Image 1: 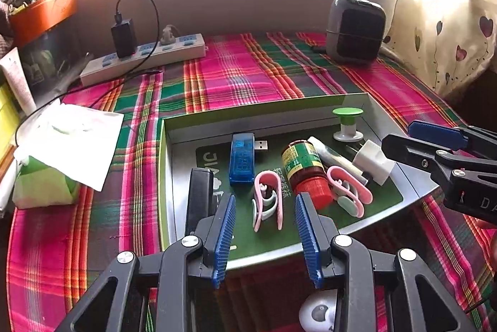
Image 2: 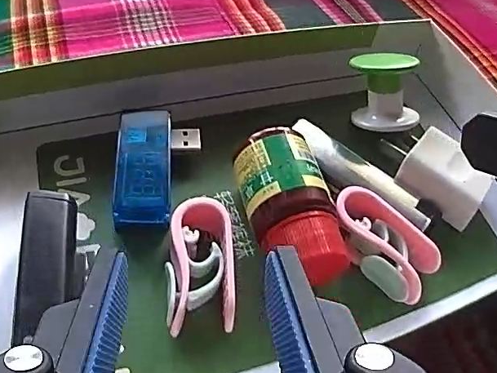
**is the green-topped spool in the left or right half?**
Right

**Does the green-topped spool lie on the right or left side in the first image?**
Right

